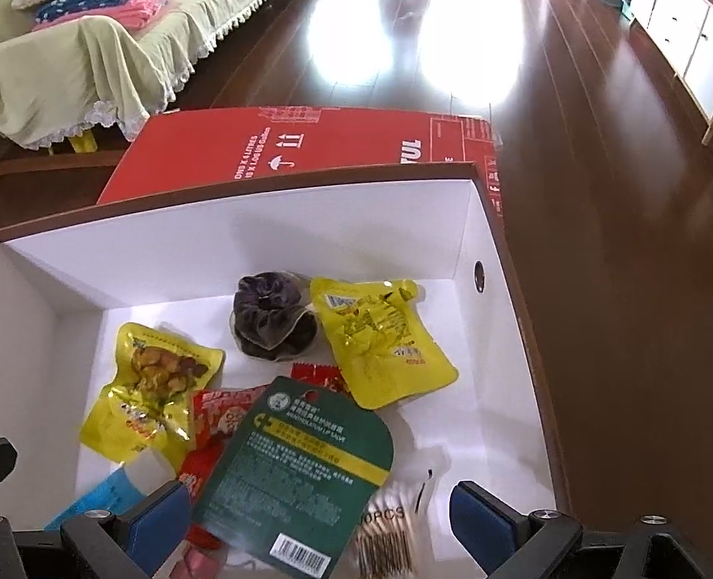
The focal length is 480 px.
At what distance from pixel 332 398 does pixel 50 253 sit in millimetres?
225

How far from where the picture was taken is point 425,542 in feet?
0.833

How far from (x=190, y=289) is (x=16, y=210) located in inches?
61.14

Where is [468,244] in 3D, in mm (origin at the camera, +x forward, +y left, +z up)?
(324, -74, 31)

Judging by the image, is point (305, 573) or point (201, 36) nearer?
point (305, 573)

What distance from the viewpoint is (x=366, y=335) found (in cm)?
32.0

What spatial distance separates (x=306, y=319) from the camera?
329mm

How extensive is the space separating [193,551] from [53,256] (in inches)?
8.93

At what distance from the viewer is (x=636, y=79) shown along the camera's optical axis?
1.975 meters

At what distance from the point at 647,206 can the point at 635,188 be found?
0.085 meters

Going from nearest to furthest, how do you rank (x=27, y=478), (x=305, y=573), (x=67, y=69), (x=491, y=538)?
1. (x=491, y=538)
2. (x=305, y=573)
3. (x=27, y=478)
4. (x=67, y=69)

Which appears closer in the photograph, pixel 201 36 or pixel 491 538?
pixel 491 538

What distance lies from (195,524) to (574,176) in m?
1.570

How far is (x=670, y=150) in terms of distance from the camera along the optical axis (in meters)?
1.631

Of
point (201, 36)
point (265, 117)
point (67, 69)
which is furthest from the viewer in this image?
point (201, 36)

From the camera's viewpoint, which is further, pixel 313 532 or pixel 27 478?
pixel 27 478

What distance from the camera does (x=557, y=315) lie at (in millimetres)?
1174

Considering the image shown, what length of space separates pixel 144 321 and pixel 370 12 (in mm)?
2401

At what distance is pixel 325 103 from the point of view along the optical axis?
1693 mm

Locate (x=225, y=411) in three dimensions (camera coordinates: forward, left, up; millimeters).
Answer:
(295, 82, -76)

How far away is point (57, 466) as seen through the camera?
28.7cm

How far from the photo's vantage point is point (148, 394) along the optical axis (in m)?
0.300

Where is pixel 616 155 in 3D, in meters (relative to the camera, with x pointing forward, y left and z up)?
(1.578, -0.947, 0.521)
